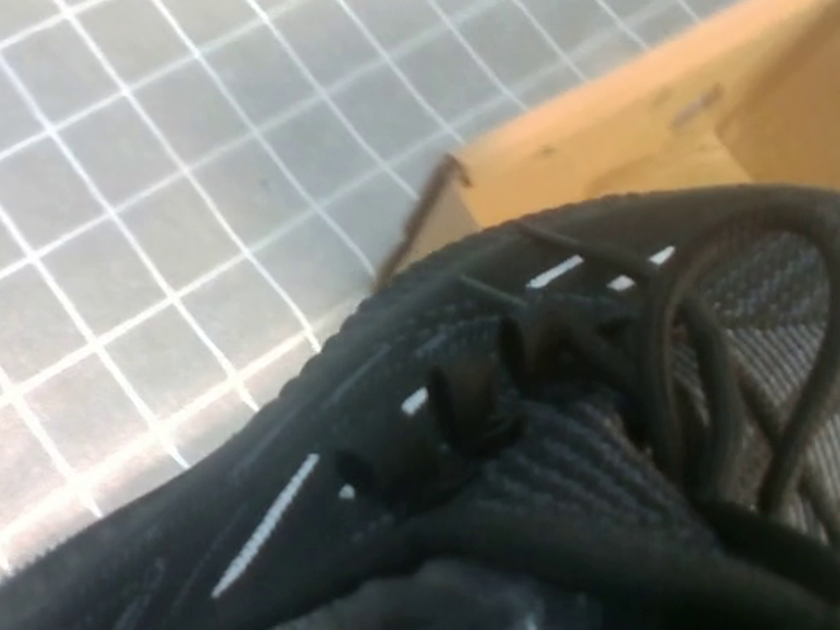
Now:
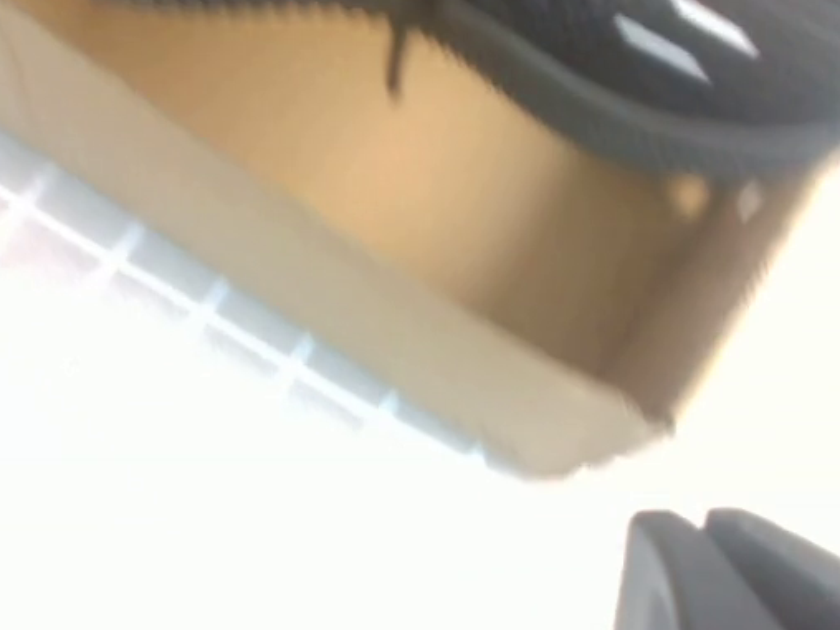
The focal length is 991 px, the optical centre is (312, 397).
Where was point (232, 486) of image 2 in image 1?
out of view
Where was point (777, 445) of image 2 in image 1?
out of view
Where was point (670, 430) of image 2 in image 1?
out of view
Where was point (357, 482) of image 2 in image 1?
out of view
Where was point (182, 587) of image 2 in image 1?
out of view
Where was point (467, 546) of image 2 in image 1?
out of view
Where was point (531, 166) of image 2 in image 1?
out of view
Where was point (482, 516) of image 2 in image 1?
out of view
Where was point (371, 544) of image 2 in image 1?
out of view
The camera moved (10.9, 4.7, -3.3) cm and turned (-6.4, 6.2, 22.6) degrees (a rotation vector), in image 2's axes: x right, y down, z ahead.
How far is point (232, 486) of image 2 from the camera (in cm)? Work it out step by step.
Match in image 1: out of view, so can't triangulate
Depth by eye: about 44.1 cm
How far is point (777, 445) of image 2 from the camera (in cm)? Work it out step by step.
Match in image 1: out of view, so can't triangulate
Depth by eye: about 48.1 cm
